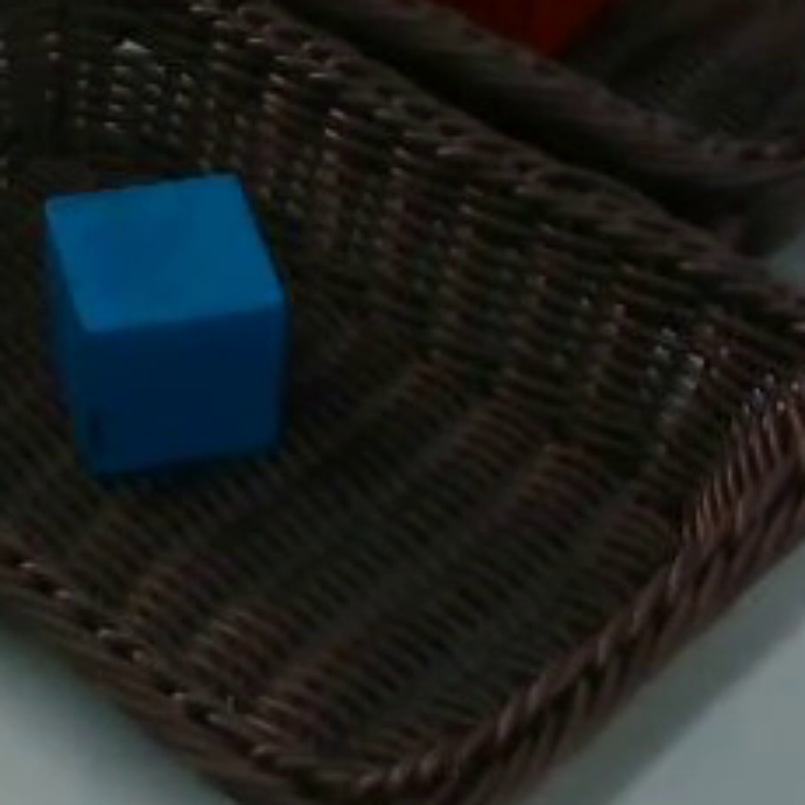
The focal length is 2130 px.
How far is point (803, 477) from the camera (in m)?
0.460
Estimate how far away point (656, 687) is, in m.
0.501
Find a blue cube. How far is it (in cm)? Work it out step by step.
Pixel: (166, 316)
Edge pixels: (147, 183), (190, 466)
Span in pixels = √((190 - 147)² + (466 - 183)²) = 286 px
Actual span ≈ 7.0 cm
Distance from the camera = focal length × actual span / span in pixels = 2130 × 7.0 / 286 = 52.1 cm
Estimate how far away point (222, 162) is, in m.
0.594
